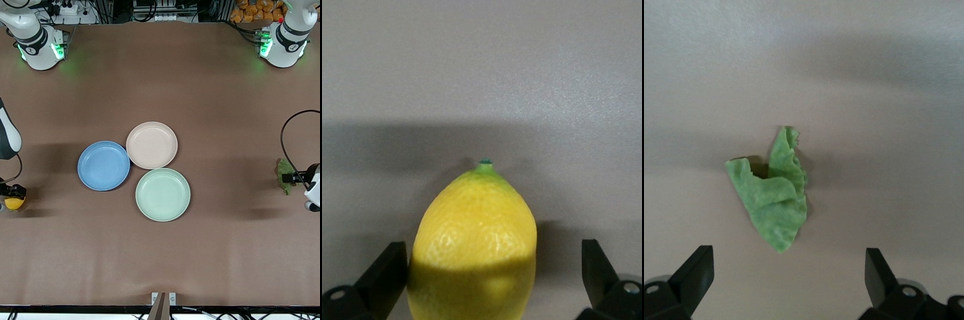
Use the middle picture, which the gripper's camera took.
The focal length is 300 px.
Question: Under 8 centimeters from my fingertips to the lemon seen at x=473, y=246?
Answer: Yes.

